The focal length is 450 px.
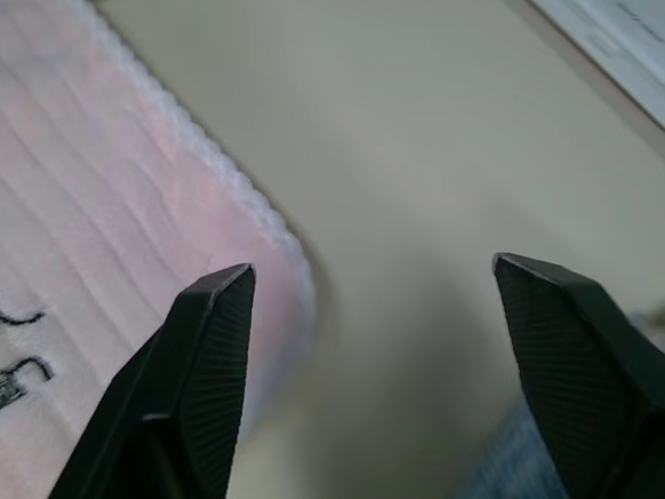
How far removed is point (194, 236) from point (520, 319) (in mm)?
116

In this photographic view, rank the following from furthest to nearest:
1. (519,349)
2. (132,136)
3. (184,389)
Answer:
(132,136) > (519,349) > (184,389)

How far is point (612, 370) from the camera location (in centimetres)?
6.2

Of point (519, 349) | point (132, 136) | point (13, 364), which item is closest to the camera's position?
point (519, 349)

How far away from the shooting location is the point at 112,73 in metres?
0.190

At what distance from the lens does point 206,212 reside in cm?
17.0

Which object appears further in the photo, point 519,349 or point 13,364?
point 13,364

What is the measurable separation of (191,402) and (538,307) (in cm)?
6.1

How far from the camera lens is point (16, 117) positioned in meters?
0.163

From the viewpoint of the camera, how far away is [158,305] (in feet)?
0.482

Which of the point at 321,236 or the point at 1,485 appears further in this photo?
the point at 321,236

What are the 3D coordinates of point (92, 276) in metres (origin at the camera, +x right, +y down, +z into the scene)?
(-0.077, 0.009, 0.144)

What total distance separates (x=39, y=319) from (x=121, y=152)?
0.069 metres

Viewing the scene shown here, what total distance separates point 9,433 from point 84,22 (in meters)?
0.173

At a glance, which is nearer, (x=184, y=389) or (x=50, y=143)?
(x=184, y=389)

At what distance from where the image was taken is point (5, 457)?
0.381 feet

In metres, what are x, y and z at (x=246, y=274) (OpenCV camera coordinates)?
(-0.018, 0.005, 0.097)

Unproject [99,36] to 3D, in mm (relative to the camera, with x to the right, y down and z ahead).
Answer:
(-104, -95, 198)

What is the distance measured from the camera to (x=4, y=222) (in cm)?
14.3

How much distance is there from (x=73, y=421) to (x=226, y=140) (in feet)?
0.387

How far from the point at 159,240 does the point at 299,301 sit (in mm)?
53

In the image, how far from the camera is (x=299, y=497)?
12.2cm

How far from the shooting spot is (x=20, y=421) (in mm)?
121
